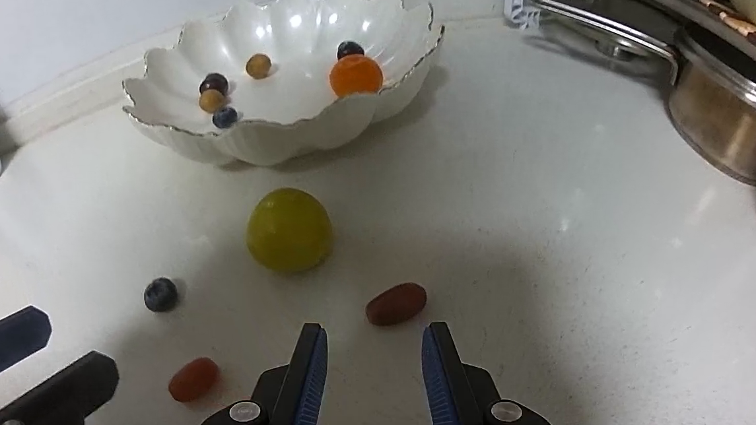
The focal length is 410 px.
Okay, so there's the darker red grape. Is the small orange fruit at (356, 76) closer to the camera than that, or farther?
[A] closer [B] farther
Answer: [B] farther
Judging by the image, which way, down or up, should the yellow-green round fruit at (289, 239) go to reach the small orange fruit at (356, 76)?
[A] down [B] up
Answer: [B] up
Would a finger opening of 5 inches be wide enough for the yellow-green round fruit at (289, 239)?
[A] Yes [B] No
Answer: [A] Yes
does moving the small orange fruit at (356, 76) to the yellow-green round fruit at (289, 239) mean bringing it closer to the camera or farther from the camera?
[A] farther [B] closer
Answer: [B] closer
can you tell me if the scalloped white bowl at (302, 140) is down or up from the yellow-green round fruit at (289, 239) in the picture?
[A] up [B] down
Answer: [A] up
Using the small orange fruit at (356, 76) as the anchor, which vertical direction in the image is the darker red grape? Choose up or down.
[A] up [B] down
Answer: [B] down
